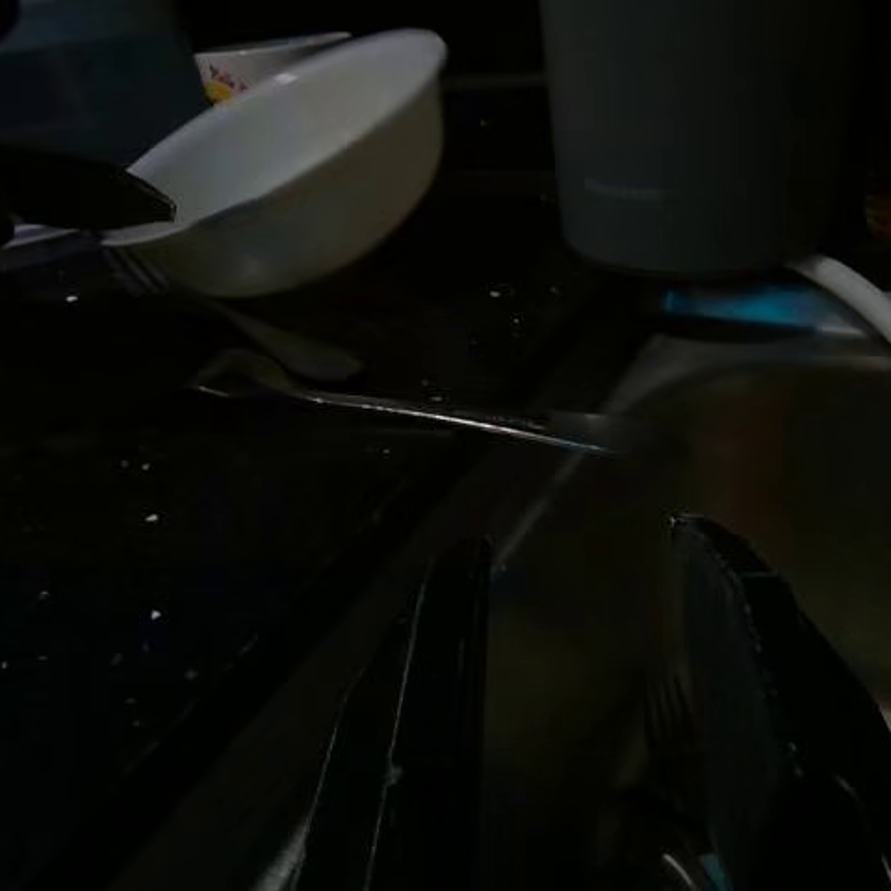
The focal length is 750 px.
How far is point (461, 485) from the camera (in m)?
0.208
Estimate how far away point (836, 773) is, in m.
0.064
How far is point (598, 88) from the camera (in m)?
0.247
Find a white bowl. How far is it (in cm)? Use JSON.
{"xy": [288, 180], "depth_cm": 22.9}
